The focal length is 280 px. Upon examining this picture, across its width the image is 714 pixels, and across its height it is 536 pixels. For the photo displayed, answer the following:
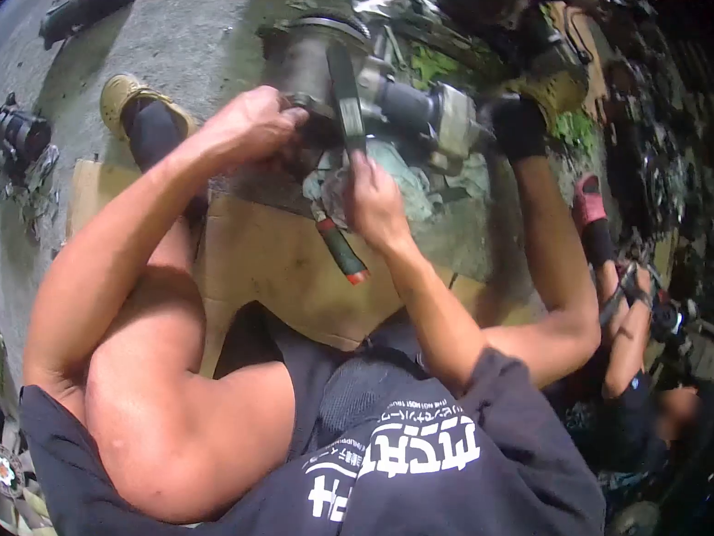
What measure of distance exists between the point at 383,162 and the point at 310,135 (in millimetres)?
143

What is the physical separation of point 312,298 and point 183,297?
0.917 feet

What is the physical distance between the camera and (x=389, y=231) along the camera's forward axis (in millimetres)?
314

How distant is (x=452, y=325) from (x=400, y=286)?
0.255 feet

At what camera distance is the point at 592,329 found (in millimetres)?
363

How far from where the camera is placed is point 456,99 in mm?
354

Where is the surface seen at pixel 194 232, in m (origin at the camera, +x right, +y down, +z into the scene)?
(-0.286, -0.066, 0.439)

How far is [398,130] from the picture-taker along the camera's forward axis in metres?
0.45

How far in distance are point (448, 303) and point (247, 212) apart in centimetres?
35.3

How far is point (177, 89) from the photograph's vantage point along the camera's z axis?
0.38 meters

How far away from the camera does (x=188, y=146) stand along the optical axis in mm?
175

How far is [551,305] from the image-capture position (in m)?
0.41

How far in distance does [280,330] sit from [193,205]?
268mm

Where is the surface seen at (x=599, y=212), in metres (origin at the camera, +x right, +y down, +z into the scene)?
(0.632, -0.150, 0.520)

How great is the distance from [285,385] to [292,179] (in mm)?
330

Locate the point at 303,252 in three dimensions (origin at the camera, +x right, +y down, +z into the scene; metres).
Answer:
(-0.093, -0.027, 0.485)

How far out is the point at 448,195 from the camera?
525 mm

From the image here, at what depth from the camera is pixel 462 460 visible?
0.20m
